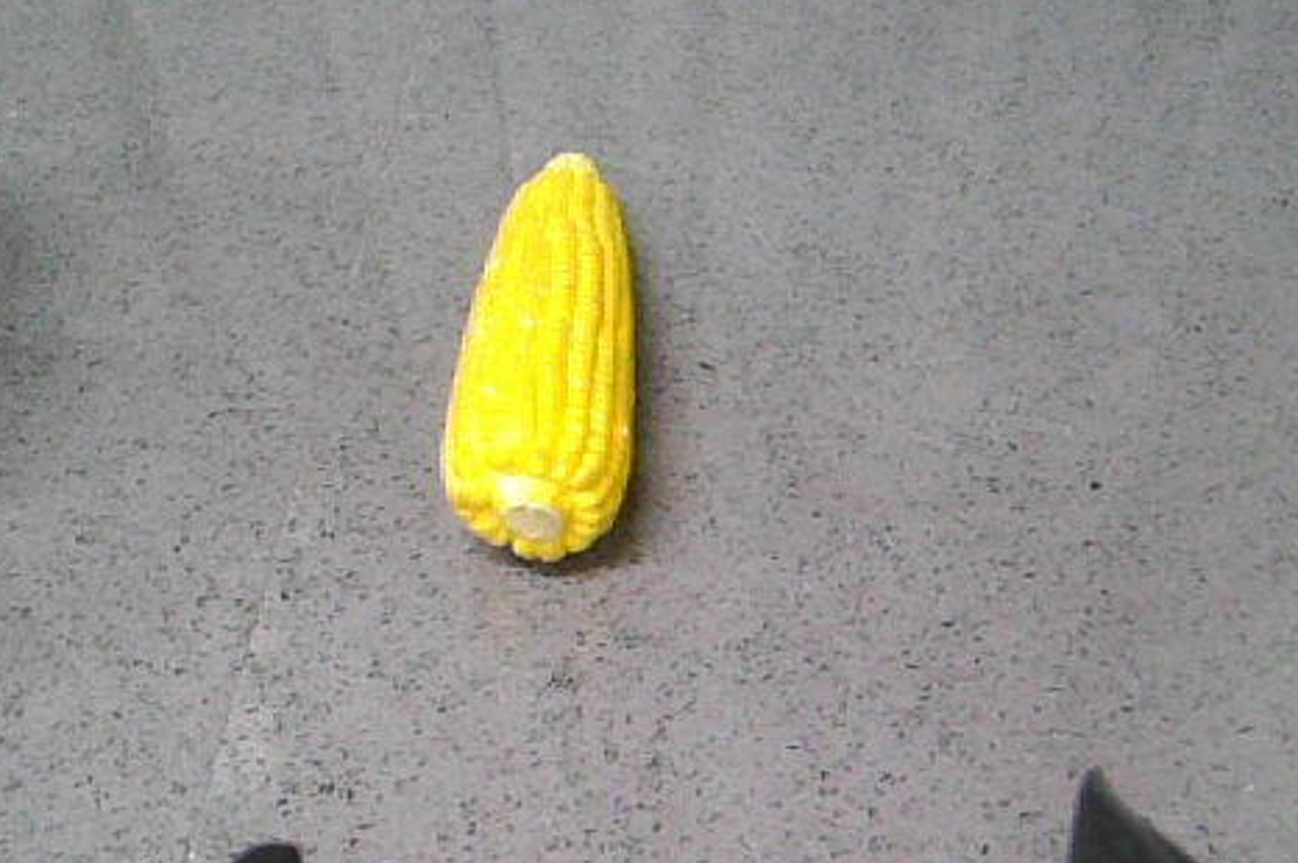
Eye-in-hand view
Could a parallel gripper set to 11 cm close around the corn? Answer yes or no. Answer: yes
